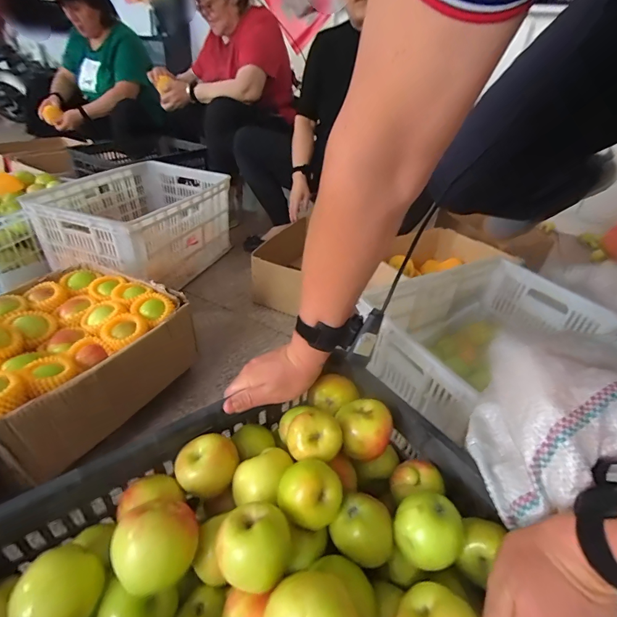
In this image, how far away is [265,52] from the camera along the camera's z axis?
1.322m

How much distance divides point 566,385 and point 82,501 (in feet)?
1.625

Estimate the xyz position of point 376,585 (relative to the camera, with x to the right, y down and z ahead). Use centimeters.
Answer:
(6.6, 27.1, 34.6)

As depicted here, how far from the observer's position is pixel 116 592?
1.009 ft

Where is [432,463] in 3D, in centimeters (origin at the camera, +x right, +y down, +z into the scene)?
(14.5, 18.2, 41.5)

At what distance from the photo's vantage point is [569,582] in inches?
10.51

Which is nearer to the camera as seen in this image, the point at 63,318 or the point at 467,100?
the point at 467,100

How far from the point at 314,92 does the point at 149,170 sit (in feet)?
2.142

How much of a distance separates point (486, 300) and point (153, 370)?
30.50 inches

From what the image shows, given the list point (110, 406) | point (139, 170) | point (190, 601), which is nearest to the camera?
point (190, 601)

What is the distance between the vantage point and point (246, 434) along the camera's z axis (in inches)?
17.28

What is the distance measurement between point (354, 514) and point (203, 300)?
2.770 feet

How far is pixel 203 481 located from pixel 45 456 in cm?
33.6

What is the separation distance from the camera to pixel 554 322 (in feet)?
2.564

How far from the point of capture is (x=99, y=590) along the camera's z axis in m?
0.298

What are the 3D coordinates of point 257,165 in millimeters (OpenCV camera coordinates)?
(-192, -539, 1339)

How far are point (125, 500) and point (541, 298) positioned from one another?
883 mm

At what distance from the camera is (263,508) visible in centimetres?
31.0

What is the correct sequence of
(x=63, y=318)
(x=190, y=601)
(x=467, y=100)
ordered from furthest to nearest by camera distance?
1. (x=63, y=318)
2. (x=190, y=601)
3. (x=467, y=100)

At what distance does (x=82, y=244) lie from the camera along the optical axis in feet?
3.100

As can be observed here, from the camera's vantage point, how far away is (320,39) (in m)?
1.164

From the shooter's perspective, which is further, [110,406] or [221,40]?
[221,40]
